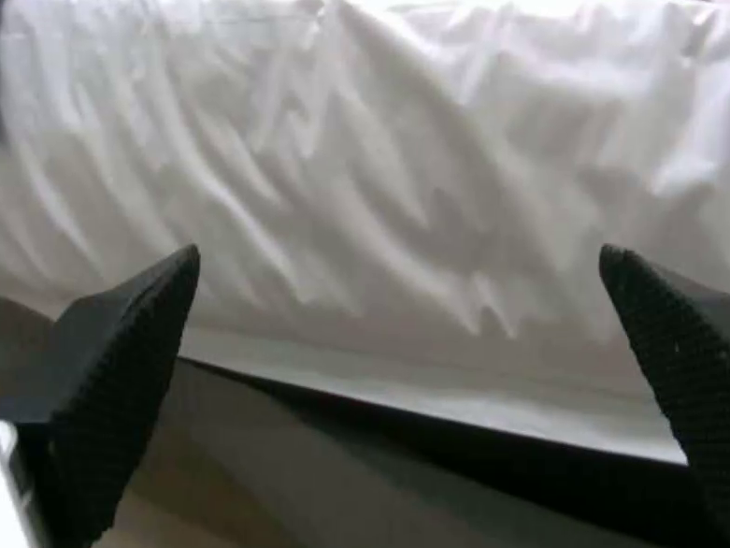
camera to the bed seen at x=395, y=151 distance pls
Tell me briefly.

In this image, the depth of the bed seen at x=395, y=151 is roughly 36.3 cm.

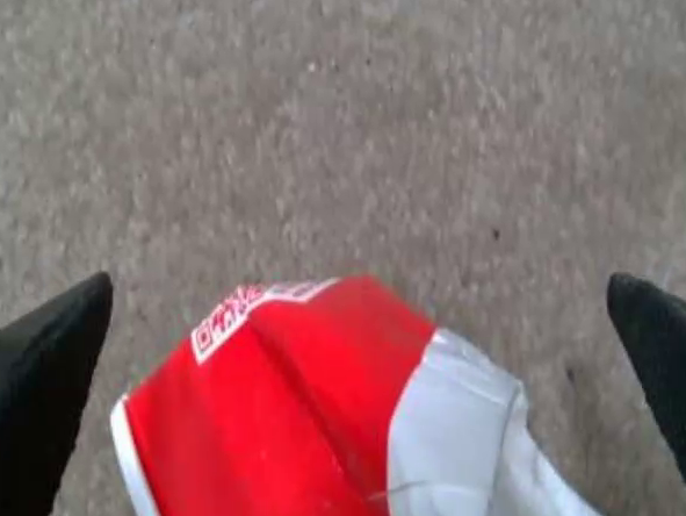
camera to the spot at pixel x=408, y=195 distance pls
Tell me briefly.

In this image, the depth of the spot at pixel x=408, y=195 is roughly 18.4 cm.

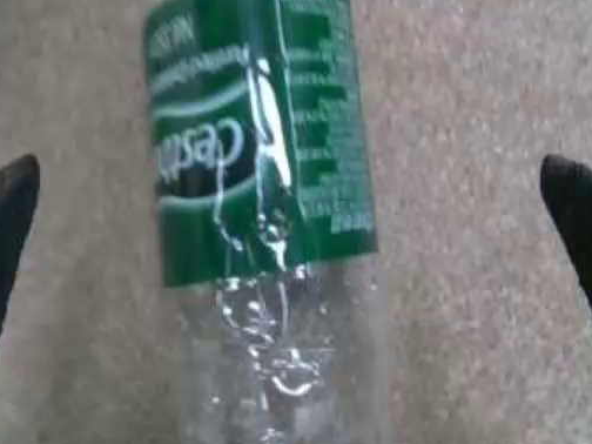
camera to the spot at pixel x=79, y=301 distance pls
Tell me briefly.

In this image, the depth of the spot at pixel x=79, y=301 is roughly 19.8 cm.

